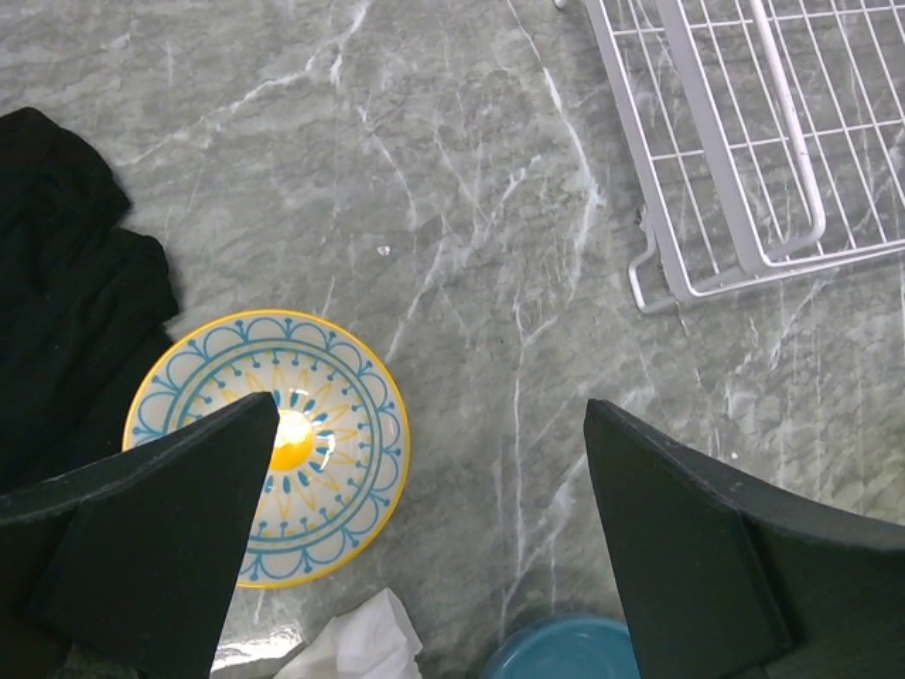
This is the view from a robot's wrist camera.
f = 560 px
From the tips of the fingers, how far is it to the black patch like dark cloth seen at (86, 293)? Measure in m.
0.205 metres
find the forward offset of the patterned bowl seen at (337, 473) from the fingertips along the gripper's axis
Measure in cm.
4.9 centimetres
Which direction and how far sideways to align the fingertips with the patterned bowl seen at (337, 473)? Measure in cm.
left 5.4 centimetres
